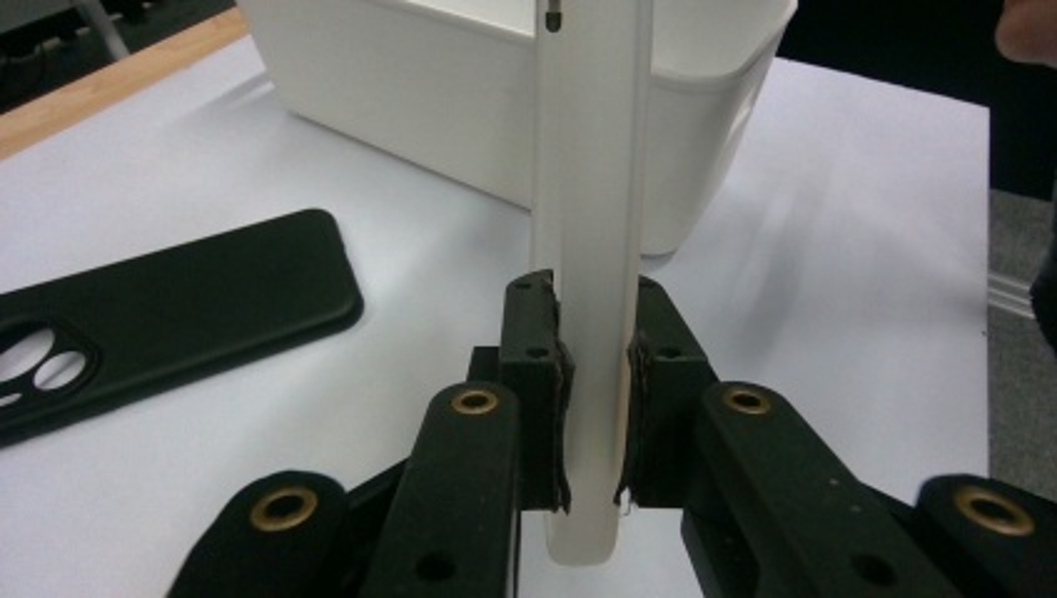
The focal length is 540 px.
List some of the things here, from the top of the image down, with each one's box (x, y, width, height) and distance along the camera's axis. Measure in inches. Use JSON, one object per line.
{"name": "white plastic bin", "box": [237, 0, 558, 254], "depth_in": 9.6}
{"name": "black phone case", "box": [0, 209, 361, 237], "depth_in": 8.7}

